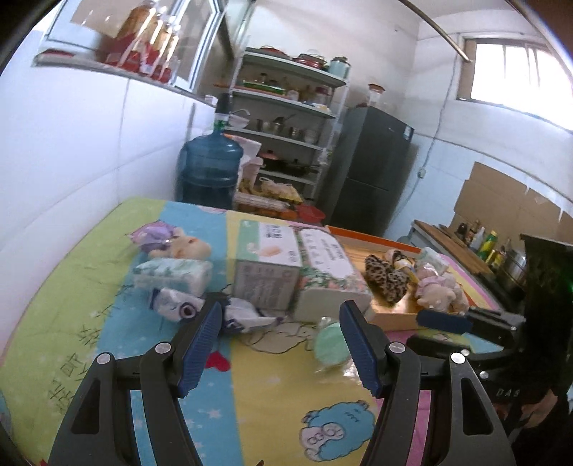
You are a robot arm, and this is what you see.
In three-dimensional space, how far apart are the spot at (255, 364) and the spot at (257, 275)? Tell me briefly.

Around 8.6 cm.

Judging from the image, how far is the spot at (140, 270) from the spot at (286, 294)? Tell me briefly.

15.6 cm or so.

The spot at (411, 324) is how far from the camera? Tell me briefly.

The spot at (411, 324) sits about 25.4 cm away.

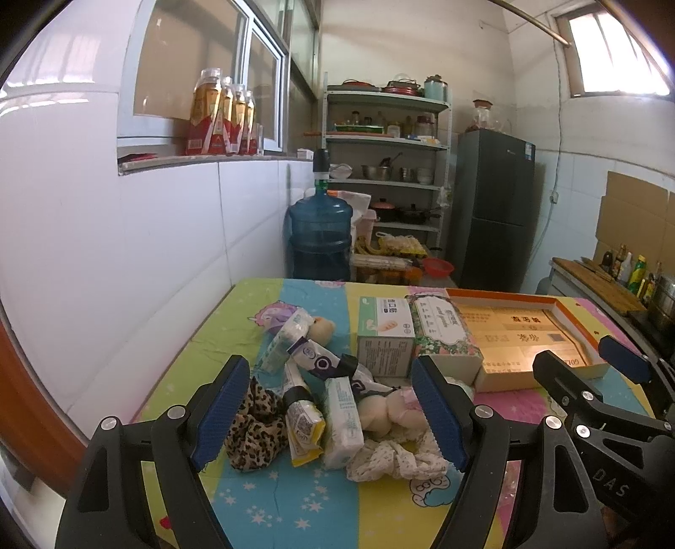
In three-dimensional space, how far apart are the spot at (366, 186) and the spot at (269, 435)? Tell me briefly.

Around 222.8 cm.

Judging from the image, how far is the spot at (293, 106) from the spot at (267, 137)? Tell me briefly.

72.3 cm or so.

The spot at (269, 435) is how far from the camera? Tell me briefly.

The spot at (269, 435) sits about 20.7 cm away.

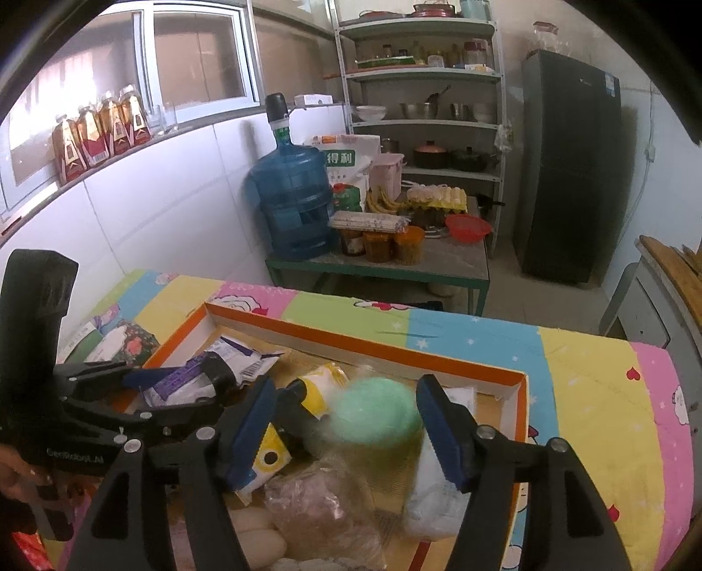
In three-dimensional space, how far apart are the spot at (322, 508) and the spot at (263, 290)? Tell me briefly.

Around 26.5 cm.

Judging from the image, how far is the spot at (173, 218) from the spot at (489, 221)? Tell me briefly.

184.0 cm or so.

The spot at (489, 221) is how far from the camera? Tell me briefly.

The spot at (489, 221) sits about 163.5 cm away.

